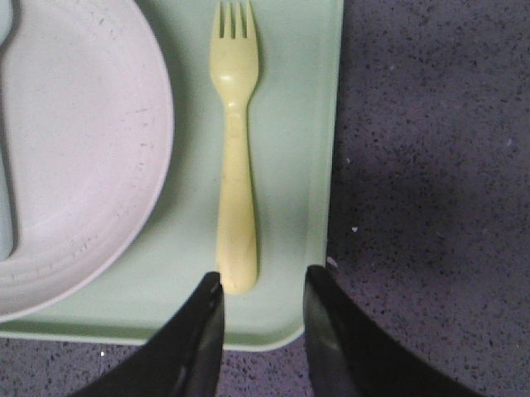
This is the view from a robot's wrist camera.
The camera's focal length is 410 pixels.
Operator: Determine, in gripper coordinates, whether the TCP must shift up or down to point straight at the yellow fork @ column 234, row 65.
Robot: For pointing at the yellow fork @ column 234, row 65, the required vertical shift in the gripper's frame is up.
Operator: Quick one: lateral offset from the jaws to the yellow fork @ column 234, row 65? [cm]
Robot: I need to move sideways to line up with the yellow fork @ column 234, row 65, and the move is 2 centimetres left.
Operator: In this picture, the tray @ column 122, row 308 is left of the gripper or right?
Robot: The lateral correction needed for the tray @ column 122, row 308 is to the left.
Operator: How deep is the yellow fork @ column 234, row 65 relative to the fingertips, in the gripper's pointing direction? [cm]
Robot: To be level with the yellow fork @ column 234, row 65, the gripper must still advance 13 centimetres.
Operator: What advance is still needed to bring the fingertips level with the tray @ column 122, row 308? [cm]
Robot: Measured along the approach axis, the fingertips are short of the tray @ column 122, row 308 by 9 centimetres.
